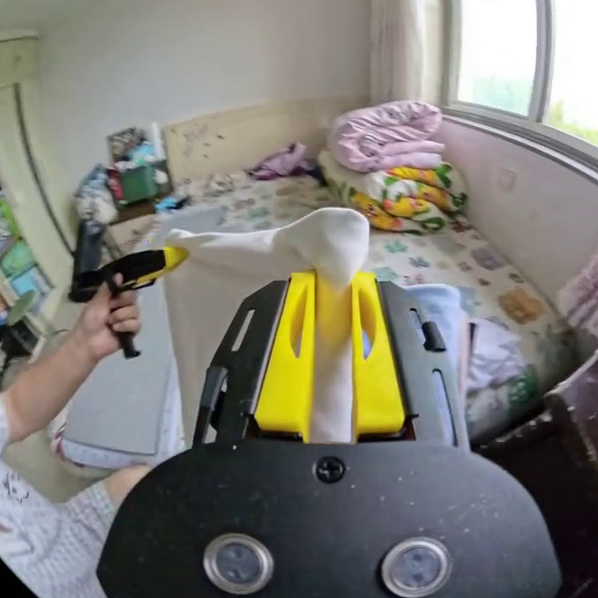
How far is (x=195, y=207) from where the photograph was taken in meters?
1.71

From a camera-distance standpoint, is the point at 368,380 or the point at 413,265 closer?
the point at 368,380

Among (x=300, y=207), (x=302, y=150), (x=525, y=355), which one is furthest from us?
(x=302, y=150)

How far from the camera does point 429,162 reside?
976mm

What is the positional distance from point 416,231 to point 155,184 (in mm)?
2178

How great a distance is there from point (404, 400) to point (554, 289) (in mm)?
1089

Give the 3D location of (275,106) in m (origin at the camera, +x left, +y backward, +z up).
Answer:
(0.257, -1.766, 1.649)

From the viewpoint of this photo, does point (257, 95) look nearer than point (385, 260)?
No

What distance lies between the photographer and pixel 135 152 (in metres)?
1.70

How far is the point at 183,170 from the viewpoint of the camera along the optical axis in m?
2.02

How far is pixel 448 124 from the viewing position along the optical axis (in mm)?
1017

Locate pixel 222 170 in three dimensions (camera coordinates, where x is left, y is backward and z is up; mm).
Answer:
(736, -2071, 1158)

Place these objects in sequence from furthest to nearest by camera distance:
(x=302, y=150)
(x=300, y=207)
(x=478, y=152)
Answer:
(x=302, y=150) > (x=300, y=207) > (x=478, y=152)

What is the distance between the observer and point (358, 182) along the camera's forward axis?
1074 mm

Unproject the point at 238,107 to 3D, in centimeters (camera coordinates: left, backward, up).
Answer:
(58.5, -175.1, 163.5)

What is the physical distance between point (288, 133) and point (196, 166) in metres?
0.90

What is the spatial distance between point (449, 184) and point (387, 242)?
0.46 meters

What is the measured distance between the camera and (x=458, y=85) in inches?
41.76

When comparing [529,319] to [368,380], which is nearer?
[368,380]

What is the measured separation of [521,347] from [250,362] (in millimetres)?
870

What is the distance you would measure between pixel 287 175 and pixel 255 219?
0.78m

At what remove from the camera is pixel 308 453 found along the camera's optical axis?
5.1 centimetres

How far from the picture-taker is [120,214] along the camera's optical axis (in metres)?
1.88
